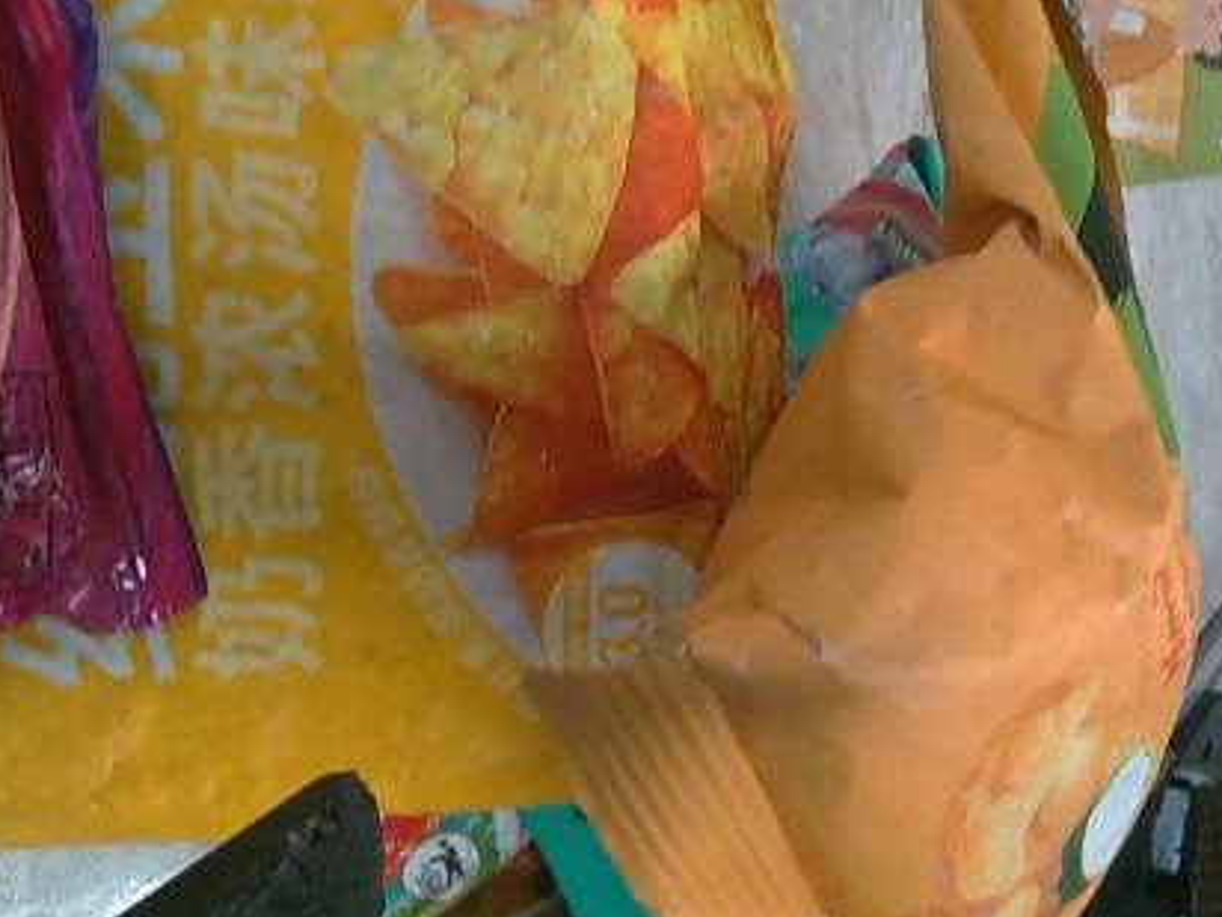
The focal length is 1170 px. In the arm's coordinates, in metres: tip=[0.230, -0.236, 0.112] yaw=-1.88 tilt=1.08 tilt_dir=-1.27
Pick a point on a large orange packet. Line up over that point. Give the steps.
Large orange packet: at (879, 773)
Where the gripper would land: (599, 795)
Error right in the image ≈ 0.022 m
Error up in the image ≈ 0.000 m
Image right, in the arm's axes = (cos(yaw), sin(yaw)) = (cos(-1.88), sin(-1.88)) = (-0.304, -0.953)
Image up, in the arm's axes = (-sin(yaw), cos(yaw)) = (0.953, -0.304)
Move = error right * image right + error up * image up = 0.022 * (-0.304, -0.953) + 0.000 * (0.953, -0.304) = (-0.007, -0.021) m
New position = tip + move = (0.230, -0.236) + (-0.007, -0.021) = (0.223, -0.257) m
Length of the move = sqrt((-0.007)^2 + (-0.021)^2) = 0.022 m
Lined up already (within 0.02 m)? 0.022 >= 0.02, so no
